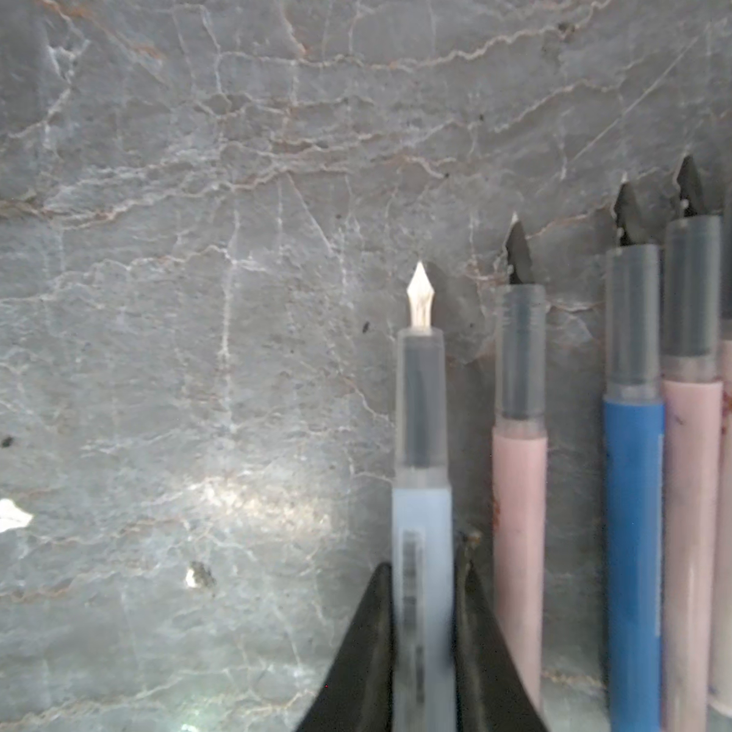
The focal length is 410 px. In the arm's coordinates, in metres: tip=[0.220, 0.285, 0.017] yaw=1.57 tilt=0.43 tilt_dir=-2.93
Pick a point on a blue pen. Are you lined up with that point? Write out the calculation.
Blue pen: at (632, 410)
Where the gripper would land: (416, 588)
Gap right in the image ≈ 0.046 m
Gap up in the image ≈ 0.039 m
Image right, in the arm's axes = (cos(yaw), sin(yaw)) = (cos(1.57), sin(1.57)) = (0.001, 1.000)
Image up, in the arm's axes = (-sin(yaw), cos(yaw)) = (-1.000, 0.001)
Move = gap right × image right + gap up × image up = 0.046 × (0.001, 1.000) + 0.039 × (-1.000, 0.001) = (-0.039, 0.046) m
Target = tip + move = (0.220, 0.285) + (-0.039, 0.046) = (0.181, 0.331) m
Distance to move = √((-0.039)² + 0.046²) = 0.060 m
Lined up (within 0.02 m)? 0.060 ≥ 0.02, so no
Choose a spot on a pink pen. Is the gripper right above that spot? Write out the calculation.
Pink pen: at (518, 433)
Where the gripper would land: (416, 588)
Gap right in the image ≈ 0.022 m
Gap up in the image ≈ 0.034 m
Image right, in the arm's axes = (cos(yaw), sin(yaw)) = (cos(1.57), sin(1.57)) = (0.001, 1.000)
Image up, in the arm's axes = (-sin(yaw), cos(yaw)) = (-1.000, 0.001)
Move = gap right × image right + gap up × image up = 0.022 × (0.001, 1.000) + 0.034 × (-1.000, 0.001) = (-0.034, 0.022) m
Target = tip + move = (0.220, 0.285) + (-0.034, 0.022) = (0.186, 0.307) m
Distance to move = √((-0.034)² + 0.022²) = 0.040 m
Lined up (within 0.02 m)? 0.040 ≥ 0.02, so no
